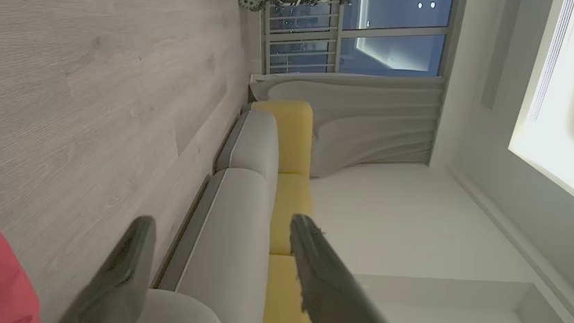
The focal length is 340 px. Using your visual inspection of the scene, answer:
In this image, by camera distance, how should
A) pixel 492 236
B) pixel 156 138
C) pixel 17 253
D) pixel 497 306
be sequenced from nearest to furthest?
1. pixel 17 253
2. pixel 156 138
3. pixel 497 306
4. pixel 492 236

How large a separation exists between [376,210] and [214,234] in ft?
7.496

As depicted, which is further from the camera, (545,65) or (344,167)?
(344,167)

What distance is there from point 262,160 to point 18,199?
1.570 meters

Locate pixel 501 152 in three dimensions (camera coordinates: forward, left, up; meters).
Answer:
(3.563, -2.036, 0.076)

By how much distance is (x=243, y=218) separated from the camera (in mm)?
1466

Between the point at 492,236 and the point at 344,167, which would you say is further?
the point at 344,167

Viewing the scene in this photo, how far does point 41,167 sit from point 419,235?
293.8cm

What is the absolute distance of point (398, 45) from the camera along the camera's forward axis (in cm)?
409.6

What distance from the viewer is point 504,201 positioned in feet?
11.175

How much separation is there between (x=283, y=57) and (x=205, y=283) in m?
3.346

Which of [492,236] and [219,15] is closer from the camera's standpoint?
[219,15]

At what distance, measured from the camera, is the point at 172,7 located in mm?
1311

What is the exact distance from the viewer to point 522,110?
3.251 m

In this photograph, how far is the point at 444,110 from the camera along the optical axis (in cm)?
405.3

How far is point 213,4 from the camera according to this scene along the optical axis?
6.609 ft

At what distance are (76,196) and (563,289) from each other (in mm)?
3114

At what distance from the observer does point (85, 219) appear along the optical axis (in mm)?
718

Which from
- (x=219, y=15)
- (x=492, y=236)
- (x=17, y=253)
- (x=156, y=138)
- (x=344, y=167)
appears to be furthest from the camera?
(x=344, y=167)

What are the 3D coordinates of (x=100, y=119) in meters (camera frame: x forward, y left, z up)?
(0.791, 0.466, 0.108)

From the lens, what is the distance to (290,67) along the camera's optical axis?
159.71 inches

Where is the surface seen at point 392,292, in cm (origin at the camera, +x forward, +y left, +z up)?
(254.6, -76.1, -96.3)

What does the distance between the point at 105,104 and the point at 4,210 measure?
1.322 ft
